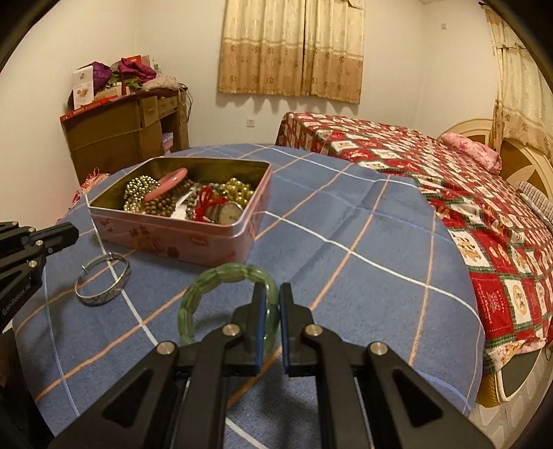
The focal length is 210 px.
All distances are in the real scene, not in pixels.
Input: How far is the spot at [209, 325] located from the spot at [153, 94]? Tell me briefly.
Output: I get 54.5 inches.
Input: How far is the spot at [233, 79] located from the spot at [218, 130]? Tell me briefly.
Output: I get 23.4 inches.
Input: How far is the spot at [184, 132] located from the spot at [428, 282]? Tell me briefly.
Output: I get 86.0 inches.
